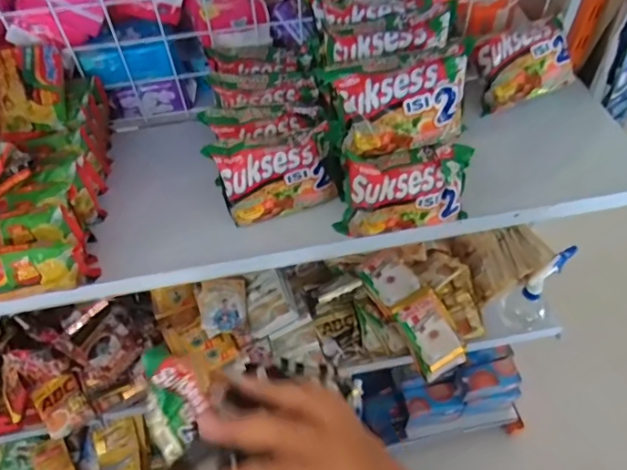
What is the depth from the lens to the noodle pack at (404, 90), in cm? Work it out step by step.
Edges: (317, 79), (473, 46)
Physical size across the line of sight ≈ 18.2 cm
Apparent size = sqrt((473 - 317)^2 + (79 - 46)^2) = 159 px
Focal length ≈ 520 px
Depth = focal length * physical size / apparent size = 520 * 18.2 / 159 = 59.5 cm
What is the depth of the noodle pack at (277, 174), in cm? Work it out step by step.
Edges: (201, 151), (327, 129)
Physical size across the line of sight ≈ 15.8 cm
Apparent size = sqrt((327 - 201)^2 + (151 - 129)^2) = 128 px
Depth = focal length * physical size / apparent size = 520 * 15.8 / 128 = 64.2 cm
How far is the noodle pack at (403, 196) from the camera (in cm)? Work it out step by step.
Edges: (334, 228), (474, 149)
Physical size across the line of sight ≈ 19.1 cm
Apparent size = sqrt((474 - 334)^2 + (228 - 149)^2) = 161 px
Depth = focal length * physical size / apparent size = 520 * 19.1 / 161 = 61.7 cm
